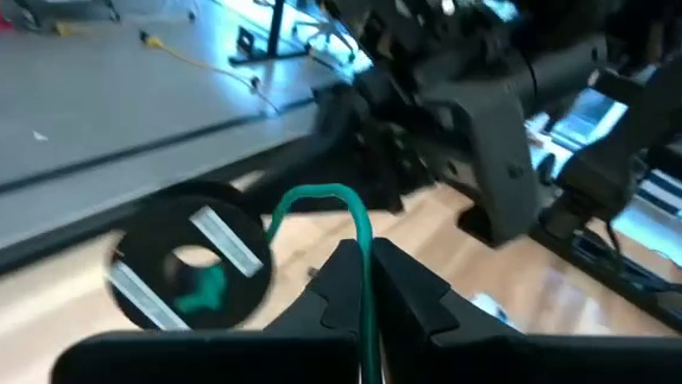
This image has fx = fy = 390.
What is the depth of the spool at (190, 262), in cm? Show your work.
True size ~ 6.4 cm
Edge pixels: (109, 262), (272, 262)
Apparent size = 272 - 109 = 163 px
Distance = focal length * true size / apparent size = 390 * 6.4 / 163 = 15.3 cm
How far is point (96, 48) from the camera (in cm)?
246.7
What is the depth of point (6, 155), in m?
1.553
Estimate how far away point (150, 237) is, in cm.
14.9
